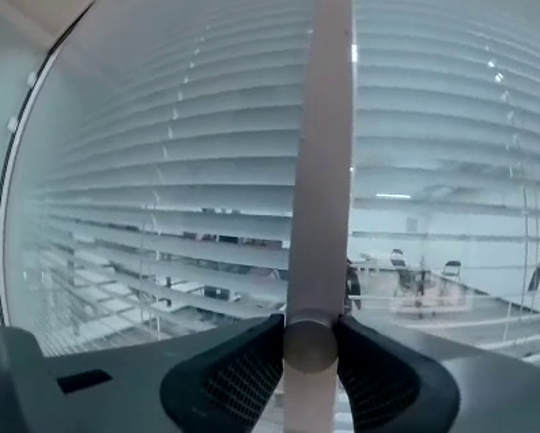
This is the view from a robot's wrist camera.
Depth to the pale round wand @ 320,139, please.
It's about 11.8cm away.

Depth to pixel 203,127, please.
It's about 18.4cm away.

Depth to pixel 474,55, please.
It's about 9.3cm away.

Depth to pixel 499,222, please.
It's about 8.7cm away.

